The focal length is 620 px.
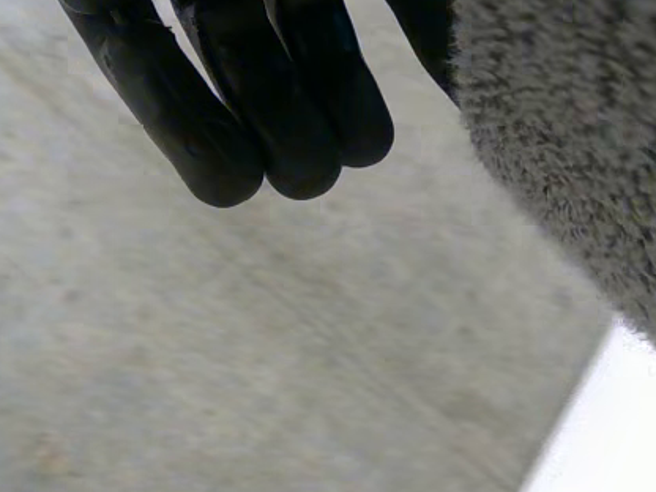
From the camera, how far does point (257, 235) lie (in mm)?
643

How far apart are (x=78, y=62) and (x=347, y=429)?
453 millimetres

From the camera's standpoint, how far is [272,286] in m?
0.639

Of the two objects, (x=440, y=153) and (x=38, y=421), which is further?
(x=440, y=153)

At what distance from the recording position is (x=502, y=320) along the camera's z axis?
0.711 meters

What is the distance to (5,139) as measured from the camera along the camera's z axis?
0.590 meters

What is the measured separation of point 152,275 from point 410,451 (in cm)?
31.7

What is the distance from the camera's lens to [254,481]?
23.29 inches

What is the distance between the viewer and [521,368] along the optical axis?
70.7 centimetres

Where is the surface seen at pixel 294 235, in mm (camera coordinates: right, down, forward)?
(-34, -12, 655)

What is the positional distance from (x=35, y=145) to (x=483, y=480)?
1.855 feet

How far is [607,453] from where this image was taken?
0.601m

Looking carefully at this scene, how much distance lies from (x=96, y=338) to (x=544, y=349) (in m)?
0.485

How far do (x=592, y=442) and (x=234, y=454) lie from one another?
362mm

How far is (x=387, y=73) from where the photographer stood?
2.367ft

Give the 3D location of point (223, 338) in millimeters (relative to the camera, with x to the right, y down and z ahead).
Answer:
(-100, 88, 613)

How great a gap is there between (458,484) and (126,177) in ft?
1.518

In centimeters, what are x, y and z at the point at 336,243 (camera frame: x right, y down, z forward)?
(1.0, -0.3, 66.8)

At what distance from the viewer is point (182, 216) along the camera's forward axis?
0.624 meters
